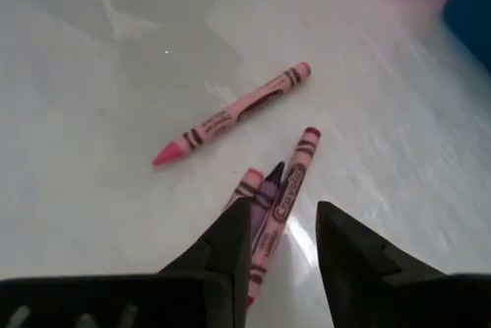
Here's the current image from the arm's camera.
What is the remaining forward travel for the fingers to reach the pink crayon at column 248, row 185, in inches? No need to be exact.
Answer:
About 2 in, forward only.
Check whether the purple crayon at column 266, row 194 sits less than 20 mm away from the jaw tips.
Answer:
no
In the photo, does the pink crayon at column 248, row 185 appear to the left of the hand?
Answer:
yes
